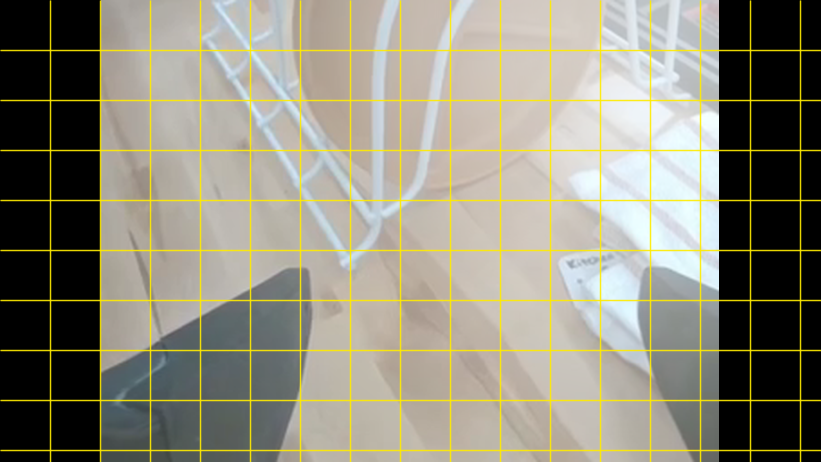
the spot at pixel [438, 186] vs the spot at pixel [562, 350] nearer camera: The spot at pixel [562, 350]
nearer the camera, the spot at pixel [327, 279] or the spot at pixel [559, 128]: The spot at pixel [327, 279]
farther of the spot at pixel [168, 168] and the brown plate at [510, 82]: The spot at pixel [168, 168]
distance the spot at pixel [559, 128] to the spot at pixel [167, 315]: 25.9 cm
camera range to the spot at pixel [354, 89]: 30.4 cm
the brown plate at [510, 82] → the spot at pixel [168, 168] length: 23.1 cm
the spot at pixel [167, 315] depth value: 31.8 cm
